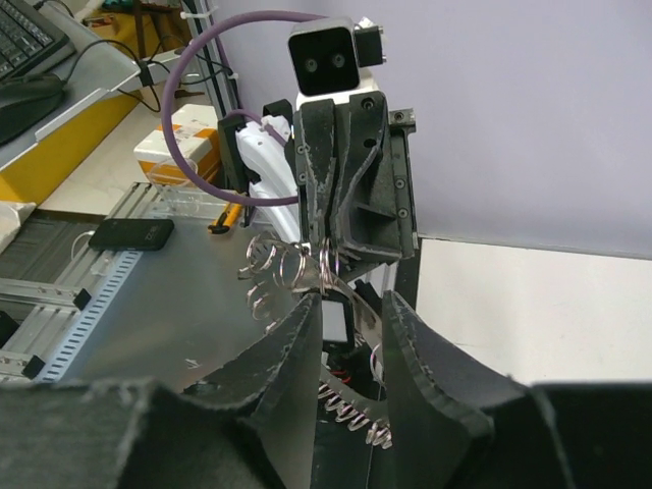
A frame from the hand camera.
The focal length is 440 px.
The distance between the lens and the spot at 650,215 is 69.0 centimeters.
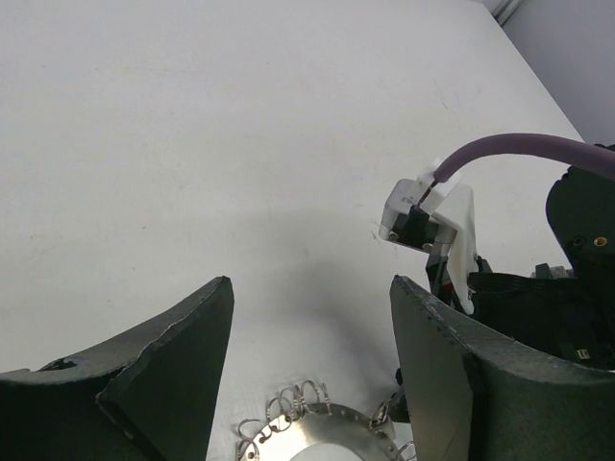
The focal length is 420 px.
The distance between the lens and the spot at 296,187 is 40.2 centimeters.
